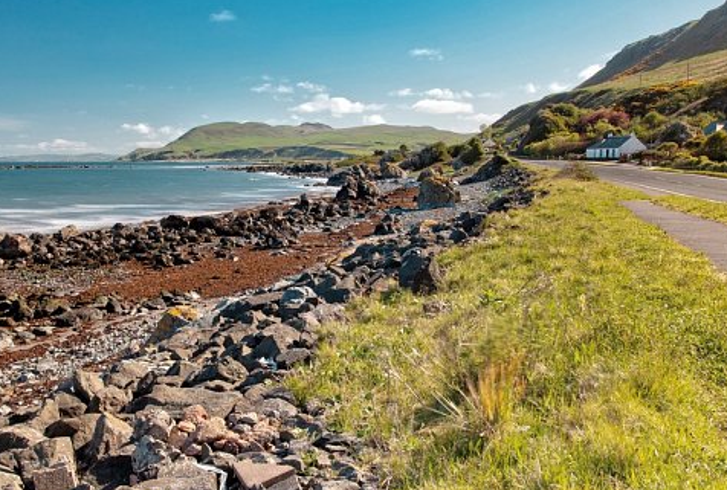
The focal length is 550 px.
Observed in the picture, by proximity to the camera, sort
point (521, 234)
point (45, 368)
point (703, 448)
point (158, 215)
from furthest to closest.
point (158, 215) → point (521, 234) → point (45, 368) → point (703, 448)

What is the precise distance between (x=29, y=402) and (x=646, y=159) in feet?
223

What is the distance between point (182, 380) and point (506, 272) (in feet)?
20.9

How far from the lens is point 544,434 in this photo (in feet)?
14.5

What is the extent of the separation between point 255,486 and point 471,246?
11.4 m

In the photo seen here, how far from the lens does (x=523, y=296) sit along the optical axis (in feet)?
27.2

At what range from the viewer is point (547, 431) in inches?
177

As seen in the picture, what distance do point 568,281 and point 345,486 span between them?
657cm

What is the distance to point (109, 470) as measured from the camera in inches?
185

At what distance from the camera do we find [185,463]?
4208 mm

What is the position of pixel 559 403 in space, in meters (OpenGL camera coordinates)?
(1.72, -1.41, -5.05)

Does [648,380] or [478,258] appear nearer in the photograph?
[648,380]

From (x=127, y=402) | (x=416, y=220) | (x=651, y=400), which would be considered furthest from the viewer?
(x=416, y=220)

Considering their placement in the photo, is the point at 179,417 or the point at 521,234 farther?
the point at 521,234

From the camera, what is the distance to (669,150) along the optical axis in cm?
6494

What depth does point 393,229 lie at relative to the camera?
28651mm

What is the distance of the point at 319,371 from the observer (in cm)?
675

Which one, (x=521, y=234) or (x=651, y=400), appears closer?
(x=651, y=400)

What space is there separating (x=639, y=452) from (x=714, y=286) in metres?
5.67

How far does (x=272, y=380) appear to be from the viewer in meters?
6.97

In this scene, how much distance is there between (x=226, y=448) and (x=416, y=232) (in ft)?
62.0

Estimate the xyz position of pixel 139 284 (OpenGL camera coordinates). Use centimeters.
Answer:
(-815, -145, -1945)

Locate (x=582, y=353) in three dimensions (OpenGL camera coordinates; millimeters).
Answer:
(2309, -1162, -6117)
